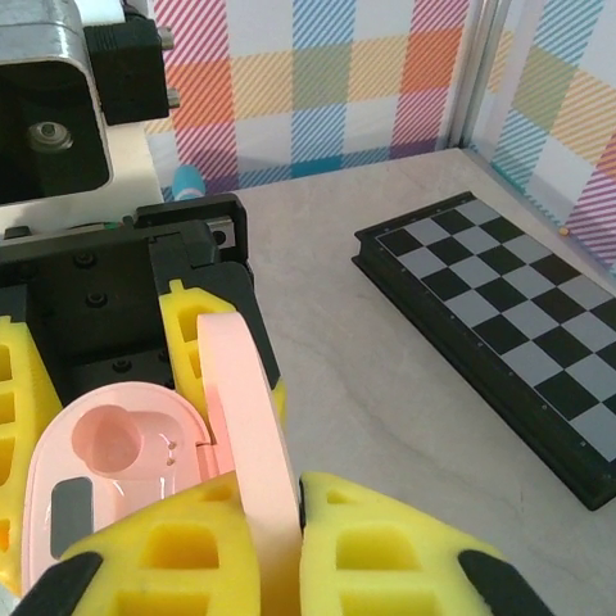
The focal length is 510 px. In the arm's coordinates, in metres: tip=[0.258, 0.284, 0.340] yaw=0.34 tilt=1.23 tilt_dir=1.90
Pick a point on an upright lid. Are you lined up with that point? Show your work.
Upright lid: pixel (239, 386)
Spot straight below the gripper: (279, 499)
Offset right in the picture ≈ -0.007 m
Offset up in the picture ≈ 0.009 m
Picture right, in the arm's axes = (cos(yaw), sin(yaw)) = (cos(0.34), sin(0.34)) = (0.943, 0.333)
Picture up, in the arm's axes = (-sin(yaw), cos(yaw)) = (-0.333, 0.943)
Move = offset right × picture right + offset up × picture up = -0.007 × (0.943, 0.333) + 0.009 × (-0.333, 0.943) = (-0.010, 0.006) m
Goal = tip + move = (0.258, 0.284) + (-0.010, 0.006) = (0.248, 0.290) m
Length of the move = √((-0.010)² + 0.006²) = 0.012 m
Lined up (within 0.02 m)? 0.012 < 0.02, so yes
